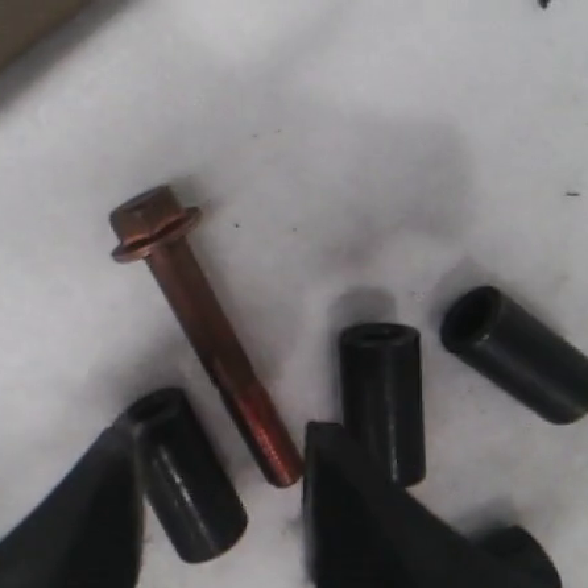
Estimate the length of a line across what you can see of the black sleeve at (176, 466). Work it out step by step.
Physical size: about 3.7 cm
Edges: (142, 399), (221, 553)
Size in the image = sqrt((221 - 142)^2 + (553 - 399)^2) = 173 px
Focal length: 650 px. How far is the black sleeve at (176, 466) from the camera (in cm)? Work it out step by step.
Depth = focal length * physical size / size in the image = 650 * 3.7 / 173 = 13.9 cm
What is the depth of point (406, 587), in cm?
6.8
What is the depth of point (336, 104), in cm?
14.0
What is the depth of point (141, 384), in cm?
14.4
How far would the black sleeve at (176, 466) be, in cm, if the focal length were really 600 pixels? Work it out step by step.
Depth = focal length * physical size / size in the image = 600 * 3.7 / 173 = 12.8 cm
